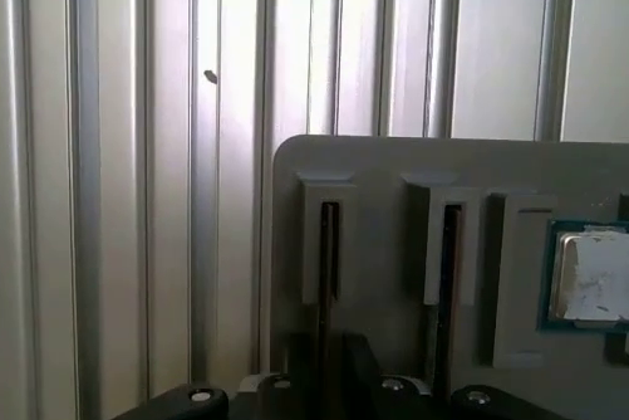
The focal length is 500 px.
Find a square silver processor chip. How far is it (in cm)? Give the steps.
Location: (600, 273)
Edges: (596, 323), (605, 229)
Size in pixels = √((605 - 596)² + (323 - 229)²) = 94 px
Real size ≈ 3.1 cm
Depth = focal length · real size / size in pixels = 500 · 3.1 / 94 = 16.5 cm
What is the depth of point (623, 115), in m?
0.171
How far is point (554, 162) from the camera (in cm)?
16.4
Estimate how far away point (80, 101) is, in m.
0.164
